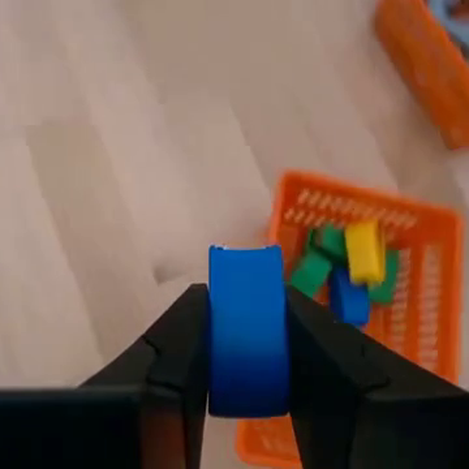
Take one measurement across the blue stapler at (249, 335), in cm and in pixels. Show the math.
Physical size ~ 3.7 cm
Endpoints: (248, 247), (250, 417)
Size in the image = sqrt((250 - 248)**2 + (417 - 247)**2) = 170 px
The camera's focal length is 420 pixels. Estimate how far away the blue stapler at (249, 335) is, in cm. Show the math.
Depth = focal length * physical size / size in the image = 420 * 3.7 / 170 = 9.1 cm
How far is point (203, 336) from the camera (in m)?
0.080
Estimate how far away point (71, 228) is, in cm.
26.8
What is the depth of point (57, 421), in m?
0.033
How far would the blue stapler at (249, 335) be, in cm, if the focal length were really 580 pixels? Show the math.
Depth = focal length * physical size / size in the image = 580 * 3.7 / 170 = 12.6 cm
